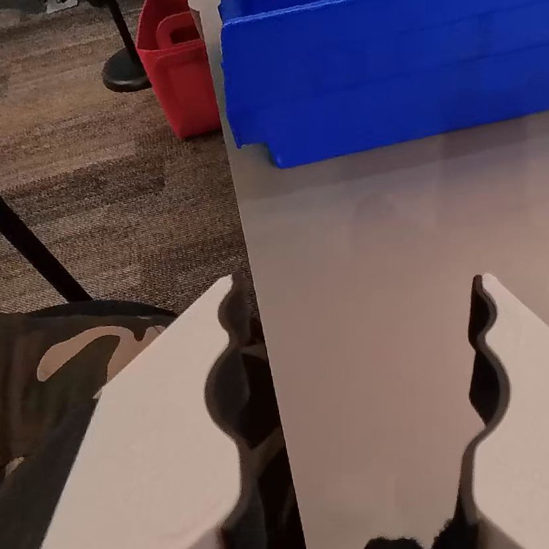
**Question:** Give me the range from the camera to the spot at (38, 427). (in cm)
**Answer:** Roughly 29.7 cm.

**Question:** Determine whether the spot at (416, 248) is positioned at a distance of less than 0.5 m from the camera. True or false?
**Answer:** True

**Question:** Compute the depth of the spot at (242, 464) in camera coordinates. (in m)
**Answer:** 0.077 m or so.

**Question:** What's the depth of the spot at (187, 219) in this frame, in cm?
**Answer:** I'd estimate 143.4 cm.

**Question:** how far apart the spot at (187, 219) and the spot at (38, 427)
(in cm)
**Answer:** About 115.7 cm apart.

